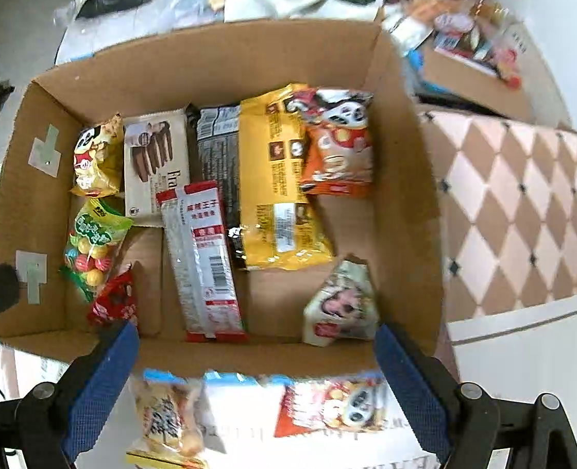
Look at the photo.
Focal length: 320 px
[INFO] the red panda bag at pixel column 335, row 404 depth: 8.8 in.
[INFO] range to the grey-and-red stick pack at pixel column 204, row 257: 9.4 in.
[INFO] the orange panda bag at pixel column 338, row 144 distance to camera: 9.3 in.
[INFO] the yellow egg-biscuit packet at pixel column 168, row 422 z-depth: 8.5 in.
[INFO] farther from viewpoint the small white packet at pixel column 340, row 303 vs the point at column 505, row 238: The point at column 505, row 238.
